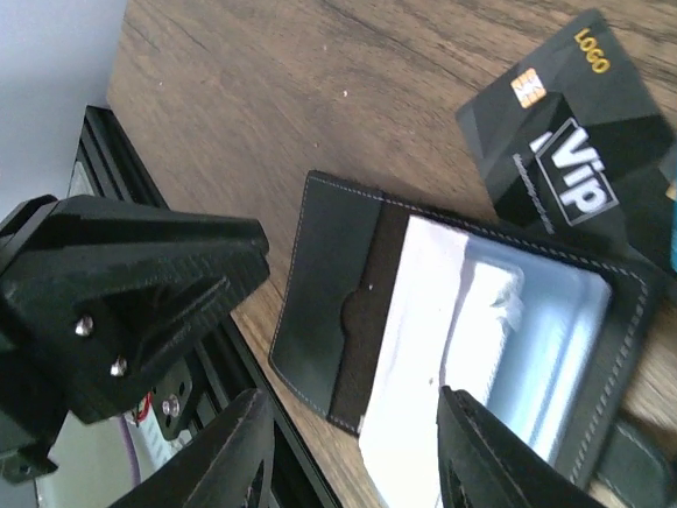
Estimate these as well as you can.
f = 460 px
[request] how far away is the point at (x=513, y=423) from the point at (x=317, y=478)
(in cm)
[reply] approximately 13.3 cm
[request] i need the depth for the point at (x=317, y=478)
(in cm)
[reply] approximately 23.1 cm
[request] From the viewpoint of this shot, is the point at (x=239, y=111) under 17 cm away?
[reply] nope
